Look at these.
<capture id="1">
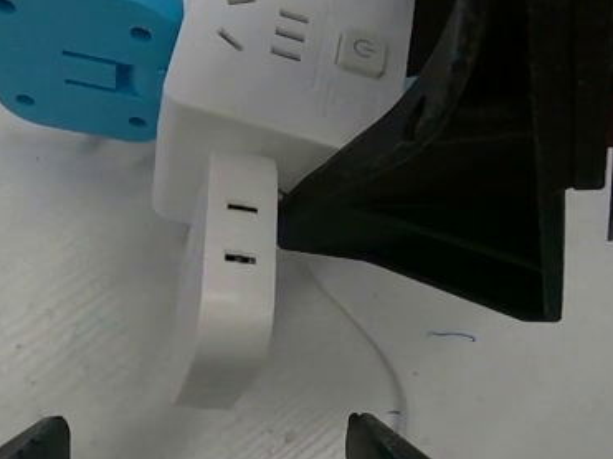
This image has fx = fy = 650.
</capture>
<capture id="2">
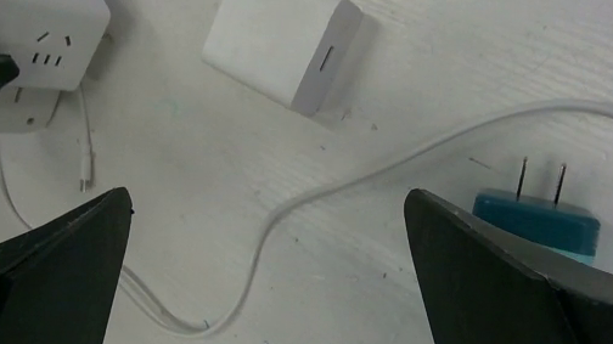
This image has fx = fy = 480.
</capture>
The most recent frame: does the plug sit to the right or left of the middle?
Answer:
right
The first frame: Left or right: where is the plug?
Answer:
left
